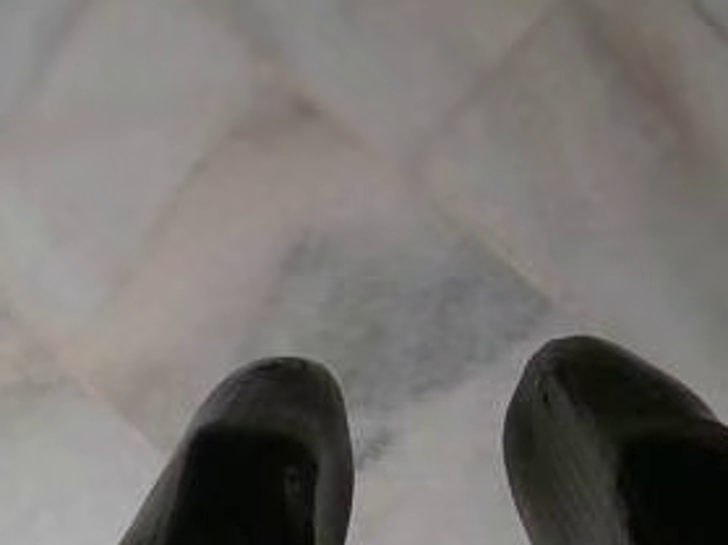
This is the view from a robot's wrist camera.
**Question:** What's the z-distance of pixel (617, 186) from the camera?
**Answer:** about 70.4 centimetres

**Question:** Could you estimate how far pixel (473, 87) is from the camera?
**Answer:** about 74.0 centimetres

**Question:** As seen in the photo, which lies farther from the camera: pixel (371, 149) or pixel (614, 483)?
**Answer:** pixel (371, 149)

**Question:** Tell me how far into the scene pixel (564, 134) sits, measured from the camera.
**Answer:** about 71.8 centimetres

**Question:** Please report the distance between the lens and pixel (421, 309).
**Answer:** about 71.4 centimetres

